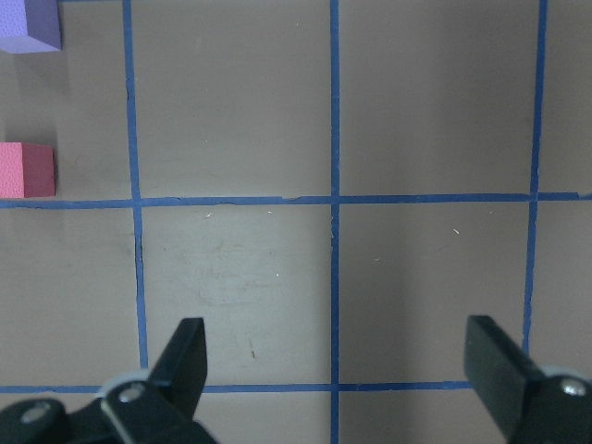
Q1. What's the depth of pixel column 565, row 252 in this frame? Tell me briefly.
A1. About 0.530 m.

Q2. the depth at pixel column 440, row 422? Tell me briefly.
A2. It's 0.554 m away.

Q3. camera to pixel column 312, row 202 distance pls
Tell me briefly.
A3. That's 0.523 m.

Q4. Compute the norm of the vector from pixel column 110, row 265 to pixel column 565, row 252. Tell me briefly.
A4. That's roughly 0.559 m.

Q5. Distance of pixel column 37, row 179 from the lens? Tell me briefly.
A5. Roughly 0.481 m.

Q6. I want to know how far pixel column 110, row 265 is from the camera. Tell me briefly.
A6. It's 0.531 m away.

